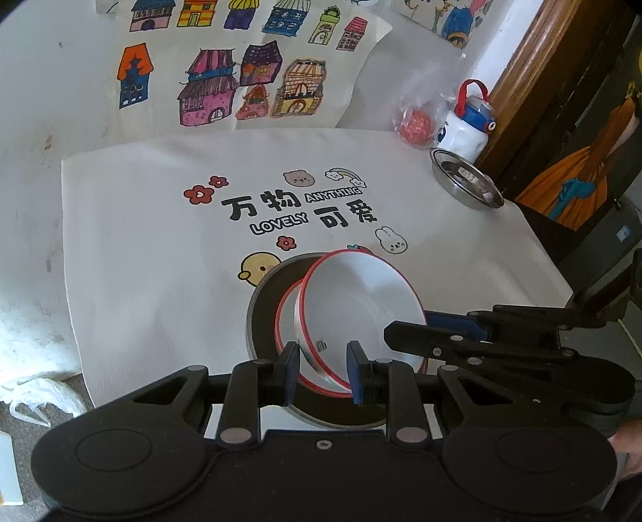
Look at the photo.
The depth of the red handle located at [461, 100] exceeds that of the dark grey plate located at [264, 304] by 30 centimeters.
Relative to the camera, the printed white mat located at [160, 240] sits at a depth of 24 centimeters.
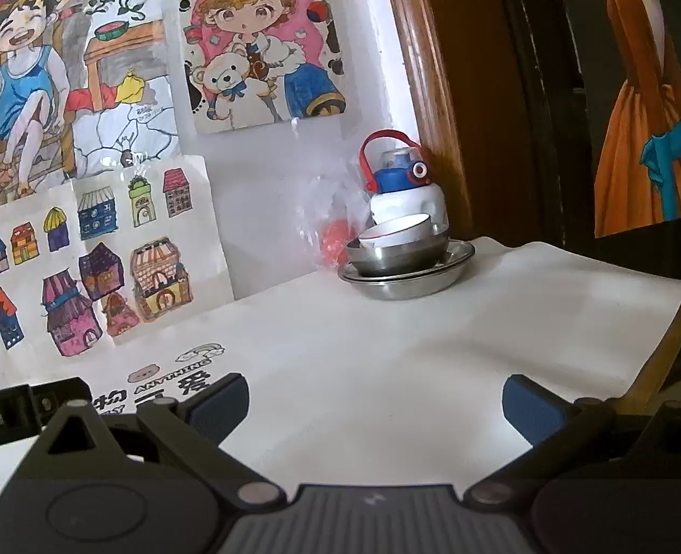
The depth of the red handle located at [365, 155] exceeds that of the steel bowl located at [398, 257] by 17 centimeters.
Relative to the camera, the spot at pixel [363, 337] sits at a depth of 37 centimeters.
